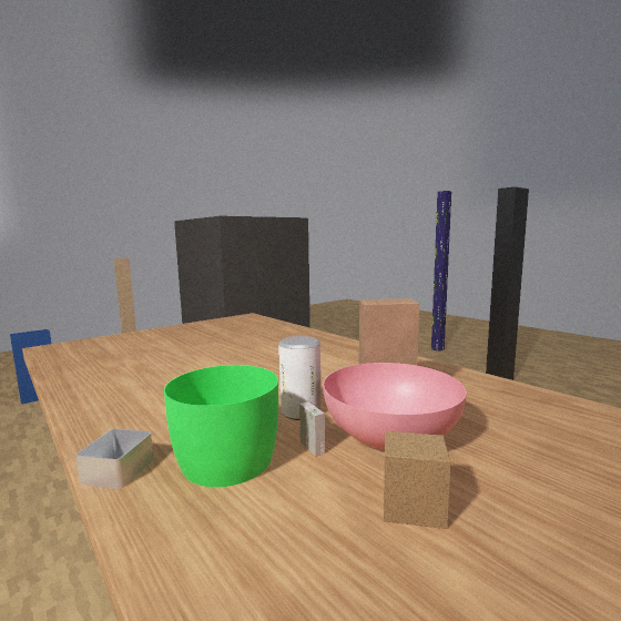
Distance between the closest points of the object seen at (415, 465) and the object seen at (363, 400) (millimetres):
36
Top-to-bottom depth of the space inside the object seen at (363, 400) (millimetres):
73
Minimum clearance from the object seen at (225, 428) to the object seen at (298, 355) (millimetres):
65
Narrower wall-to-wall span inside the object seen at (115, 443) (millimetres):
56
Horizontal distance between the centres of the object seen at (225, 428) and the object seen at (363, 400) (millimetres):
234
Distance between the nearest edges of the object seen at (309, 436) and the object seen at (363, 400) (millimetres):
14
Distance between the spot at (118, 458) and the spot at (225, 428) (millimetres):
192
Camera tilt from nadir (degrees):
80
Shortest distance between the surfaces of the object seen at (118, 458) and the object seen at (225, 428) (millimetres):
32
